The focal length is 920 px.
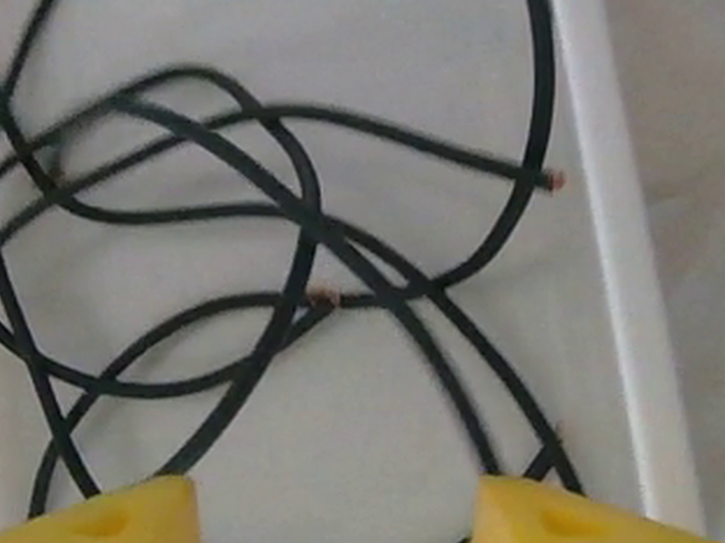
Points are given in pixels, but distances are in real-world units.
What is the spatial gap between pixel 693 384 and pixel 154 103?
0.124m

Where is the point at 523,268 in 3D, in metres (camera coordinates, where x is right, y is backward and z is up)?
(0.030, -0.172, 0.001)

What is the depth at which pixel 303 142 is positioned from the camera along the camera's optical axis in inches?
7.44

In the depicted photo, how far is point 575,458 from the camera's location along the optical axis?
0.547 feet

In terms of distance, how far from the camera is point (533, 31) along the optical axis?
17.4 centimetres

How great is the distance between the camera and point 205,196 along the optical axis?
19.5 cm

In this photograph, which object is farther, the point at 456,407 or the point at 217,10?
the point at 217,10

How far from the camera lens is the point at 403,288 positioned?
0.178 m

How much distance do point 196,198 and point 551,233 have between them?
2.96 inches

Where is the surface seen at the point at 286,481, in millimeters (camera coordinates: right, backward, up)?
(-15, -184, -41)

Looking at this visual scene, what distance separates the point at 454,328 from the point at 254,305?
4.2 centimetres

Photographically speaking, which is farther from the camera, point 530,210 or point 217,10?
point 217,10

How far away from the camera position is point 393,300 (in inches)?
6.83

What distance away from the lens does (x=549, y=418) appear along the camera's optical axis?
0.169 metres

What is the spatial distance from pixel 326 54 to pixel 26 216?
0.253 feet

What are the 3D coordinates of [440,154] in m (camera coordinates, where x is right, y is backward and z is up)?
(0.015, -0.179, 0.023)

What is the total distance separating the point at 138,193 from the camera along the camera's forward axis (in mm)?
200

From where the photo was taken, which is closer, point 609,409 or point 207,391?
point 609,409

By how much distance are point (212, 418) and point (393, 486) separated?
3.8 cm

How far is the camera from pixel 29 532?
7.9cm

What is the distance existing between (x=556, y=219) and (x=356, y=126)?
4.4 cm
